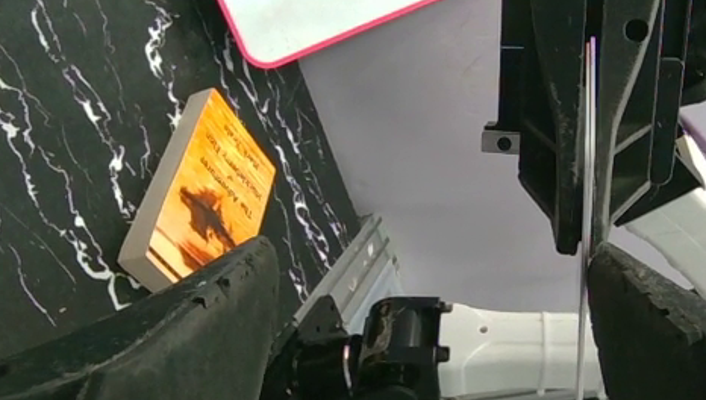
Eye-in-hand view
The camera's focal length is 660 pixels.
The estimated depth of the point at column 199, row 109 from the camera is 55.1 cm.
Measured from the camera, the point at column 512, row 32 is 25.1 cm away.
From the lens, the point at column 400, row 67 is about 75.8 cm away.
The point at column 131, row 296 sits 46.8 cm from the camera.
